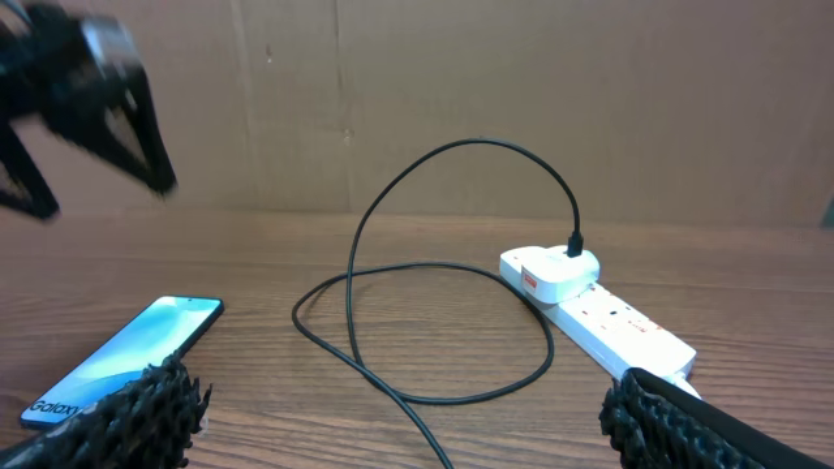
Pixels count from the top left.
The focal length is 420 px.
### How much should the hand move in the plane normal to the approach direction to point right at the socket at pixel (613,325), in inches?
Right 6.6 inches, down 5.8 inches

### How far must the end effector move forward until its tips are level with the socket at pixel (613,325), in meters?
Roughly 0.220 meters

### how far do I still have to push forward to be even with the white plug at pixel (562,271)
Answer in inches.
Roughly 10.3 inches

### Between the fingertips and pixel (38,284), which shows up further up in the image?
Pixel (38,284)

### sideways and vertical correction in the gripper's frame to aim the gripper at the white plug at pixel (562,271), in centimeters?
Right 13.3 centimeters, down 12.0 centimeters

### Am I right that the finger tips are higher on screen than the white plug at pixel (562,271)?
No

